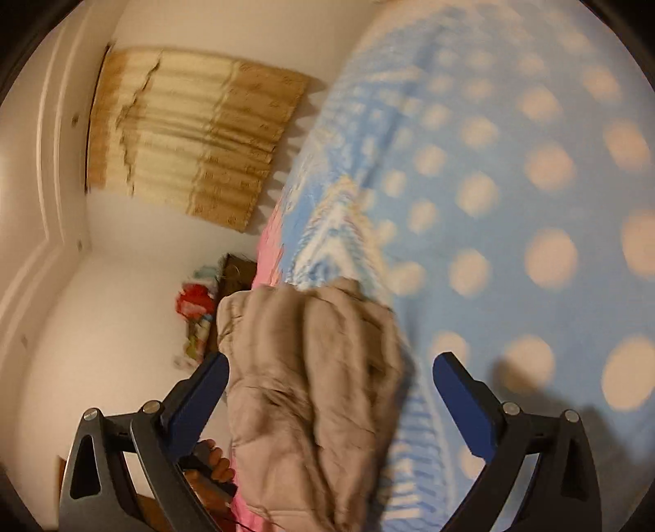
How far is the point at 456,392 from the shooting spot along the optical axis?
8.3 centimetres

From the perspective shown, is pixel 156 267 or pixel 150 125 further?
pixel 156 267

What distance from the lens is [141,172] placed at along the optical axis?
5.085 feet

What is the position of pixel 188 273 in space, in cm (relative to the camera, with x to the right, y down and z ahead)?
(-151.9, -8.4, 234.1)

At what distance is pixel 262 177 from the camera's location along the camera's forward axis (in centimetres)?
181.2

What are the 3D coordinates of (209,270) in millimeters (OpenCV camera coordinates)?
(-1246, -111, 2346)

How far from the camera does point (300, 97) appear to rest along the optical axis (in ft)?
4.756

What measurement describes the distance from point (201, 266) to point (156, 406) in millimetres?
2583

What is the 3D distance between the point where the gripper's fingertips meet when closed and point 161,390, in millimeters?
2567

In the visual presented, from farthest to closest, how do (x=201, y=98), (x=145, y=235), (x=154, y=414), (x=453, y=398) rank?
1. (x=145, y=235)
2. (x=201, y=98)
3. (x=453, y=398)
4. (x=154, y=414)

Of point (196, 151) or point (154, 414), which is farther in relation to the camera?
point (196, 151)

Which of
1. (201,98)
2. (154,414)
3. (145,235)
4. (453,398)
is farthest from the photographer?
(145,235)

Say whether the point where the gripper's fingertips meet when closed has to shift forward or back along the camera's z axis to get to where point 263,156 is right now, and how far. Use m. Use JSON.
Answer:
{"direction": "forward", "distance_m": 1.572}

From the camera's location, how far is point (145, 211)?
180.9 cm

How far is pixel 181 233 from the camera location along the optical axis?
79.80 inches

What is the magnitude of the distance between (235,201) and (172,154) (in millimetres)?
731

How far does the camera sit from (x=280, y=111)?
1492 mm

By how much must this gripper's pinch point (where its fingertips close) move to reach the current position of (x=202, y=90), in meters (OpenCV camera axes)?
(-0.958, -1.470, 1.121)

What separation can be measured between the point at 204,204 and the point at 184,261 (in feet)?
2.382

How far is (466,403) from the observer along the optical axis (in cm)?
7.4

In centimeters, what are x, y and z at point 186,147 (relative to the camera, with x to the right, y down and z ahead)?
(-115.8, -107.6, 152.4)

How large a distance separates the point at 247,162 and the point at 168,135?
0.748 m

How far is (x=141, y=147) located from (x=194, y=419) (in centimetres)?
237.1

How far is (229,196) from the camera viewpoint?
1866 mm

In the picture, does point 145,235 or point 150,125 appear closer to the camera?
point 150,125

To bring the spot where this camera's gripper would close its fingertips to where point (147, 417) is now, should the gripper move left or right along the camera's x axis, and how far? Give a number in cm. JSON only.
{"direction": "left", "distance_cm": 6.5}

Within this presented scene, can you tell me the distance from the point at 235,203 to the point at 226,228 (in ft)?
0.910
